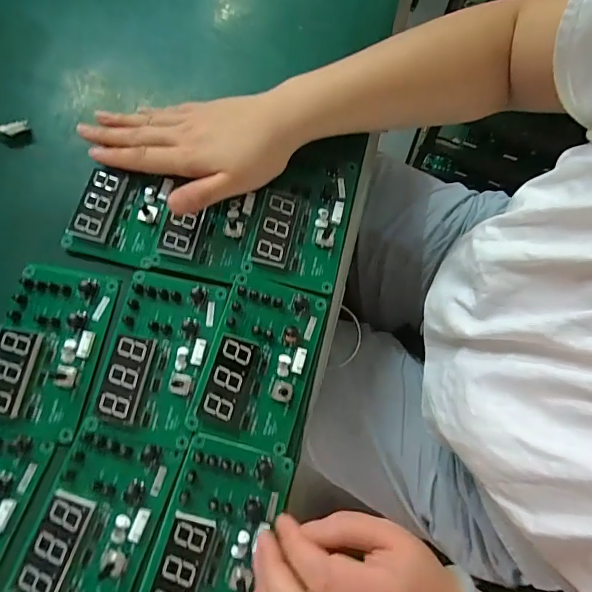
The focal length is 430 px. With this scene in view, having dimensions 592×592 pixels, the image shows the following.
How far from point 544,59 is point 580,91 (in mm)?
77

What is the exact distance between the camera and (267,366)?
33.7cm

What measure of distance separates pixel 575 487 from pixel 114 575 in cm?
28.8

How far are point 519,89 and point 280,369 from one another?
30.0 cm

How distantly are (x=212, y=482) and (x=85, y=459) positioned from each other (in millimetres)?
92

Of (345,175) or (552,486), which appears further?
(345,175)

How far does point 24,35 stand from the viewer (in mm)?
442

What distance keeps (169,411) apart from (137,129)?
0.744 feet

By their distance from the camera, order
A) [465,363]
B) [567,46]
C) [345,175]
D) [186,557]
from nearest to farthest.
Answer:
[567,46] < [186,557] < [465,363] < [345,175]

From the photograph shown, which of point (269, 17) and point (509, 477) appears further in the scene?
point (269, 17)

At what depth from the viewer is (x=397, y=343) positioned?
534mm

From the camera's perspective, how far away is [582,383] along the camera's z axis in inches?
9.45

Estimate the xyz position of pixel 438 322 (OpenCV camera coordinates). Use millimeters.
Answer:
(122, 21, 370)

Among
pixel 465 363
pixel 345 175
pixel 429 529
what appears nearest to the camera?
pixel 465 363

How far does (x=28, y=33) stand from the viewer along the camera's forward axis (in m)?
0.44

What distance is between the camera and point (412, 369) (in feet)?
1.60

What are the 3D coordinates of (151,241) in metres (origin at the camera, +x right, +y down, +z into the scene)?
(-0.117, -0.046, 0.354)

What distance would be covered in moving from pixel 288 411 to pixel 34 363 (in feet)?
0.63

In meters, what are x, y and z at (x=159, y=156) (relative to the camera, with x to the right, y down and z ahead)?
(-0.109, -0.112, 0.340)

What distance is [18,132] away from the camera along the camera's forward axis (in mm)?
372

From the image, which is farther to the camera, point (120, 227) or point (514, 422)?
point (120, 227)

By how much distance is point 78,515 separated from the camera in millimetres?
309

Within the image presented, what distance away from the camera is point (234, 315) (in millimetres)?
342
